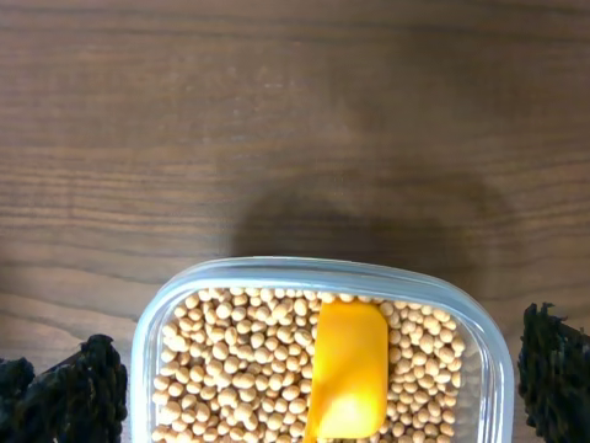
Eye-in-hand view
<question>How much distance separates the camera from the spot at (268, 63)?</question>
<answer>228 millimetres from the camera.</answer>
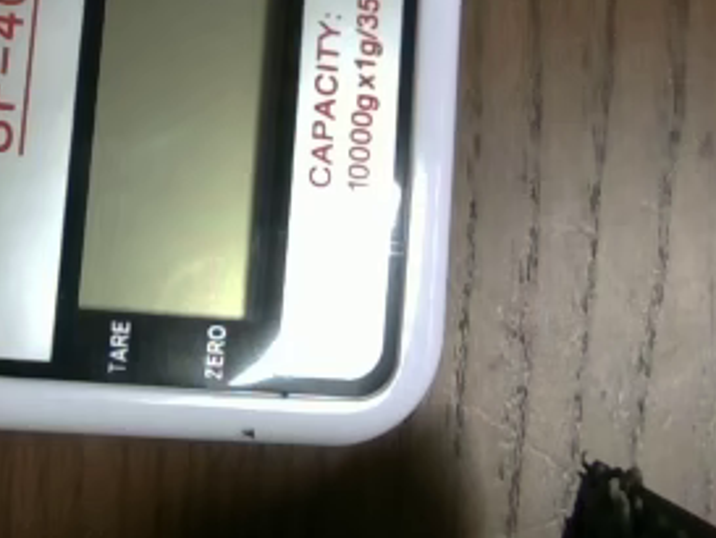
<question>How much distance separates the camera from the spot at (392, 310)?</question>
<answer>102 millimetres from the camera.</answer>
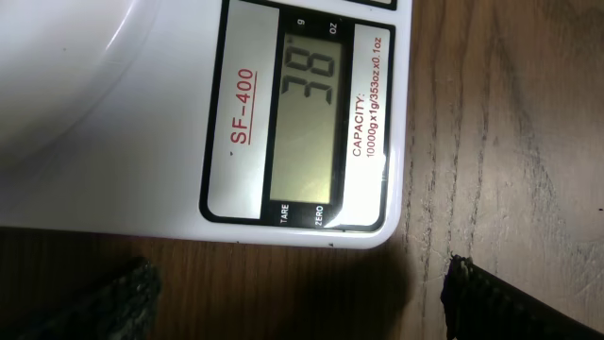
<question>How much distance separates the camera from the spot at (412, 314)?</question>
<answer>112 millimetres from the camera.</answer>
